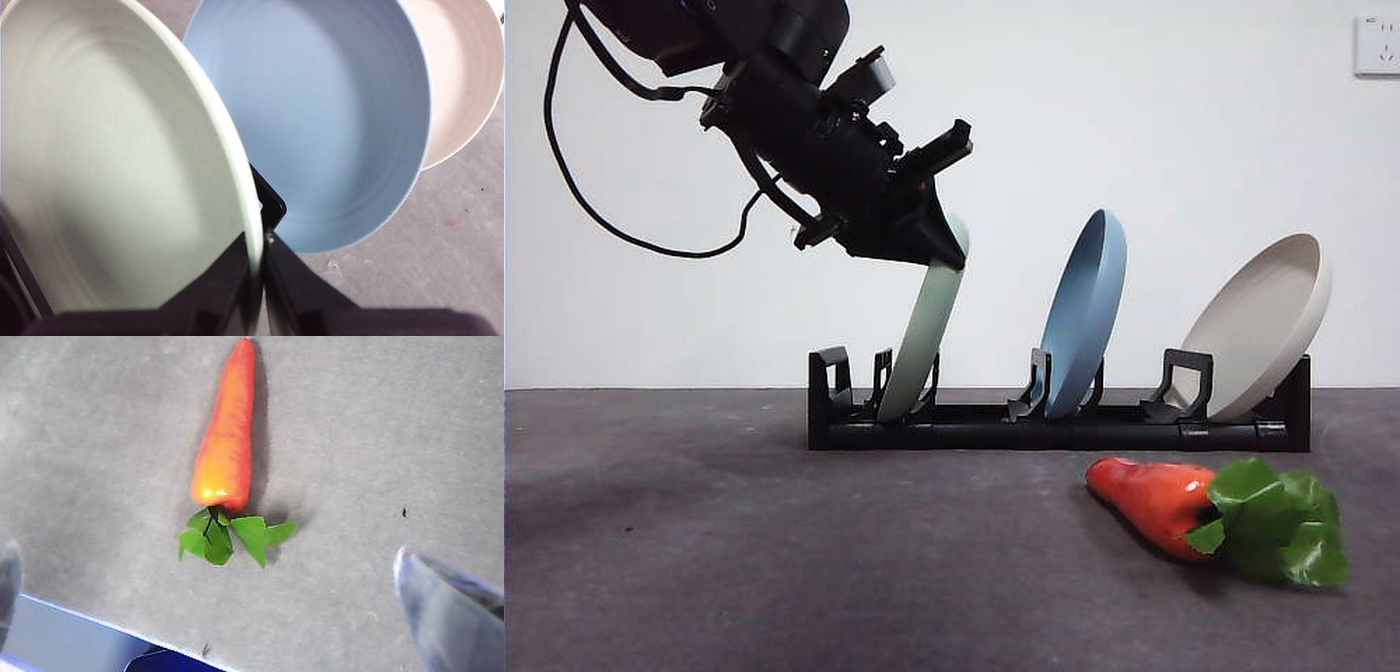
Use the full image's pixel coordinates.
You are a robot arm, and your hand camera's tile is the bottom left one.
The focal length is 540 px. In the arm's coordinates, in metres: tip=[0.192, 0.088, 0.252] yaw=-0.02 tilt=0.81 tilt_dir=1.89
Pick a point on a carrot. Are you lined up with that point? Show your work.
Carrot: at (225, 429)
Where the gripper would land if it went straight down: (337, 636)
Gap right in the image ≈ -0.063 m
Gap up in the image ≈ 0.138 m
Image right, in the arm's axes = (cos(yaw), sin(yaw)) = (cos(-0.02), sin(-0.02)) = (1.000, -0.020)
Image up, in the arm's axes = (-sin(yaw), cos(yaw)) = (0.020, 1.000)
Move = gap right × image right + gap up × image up = -0.063 × (1.000, -0.020) + 0.138 × (0.020, 1.000) = (-0.060, 0.139) m
Target = tip + move = (0.192, 0.088) + (-0.060, 0.139) = (0.132, 0.227) m
Distance to move = √((-0.060)² + 0.139²) = 0.151 m
Lined up (within 0.02 m)? 0.151 ≥ 0.02, so no
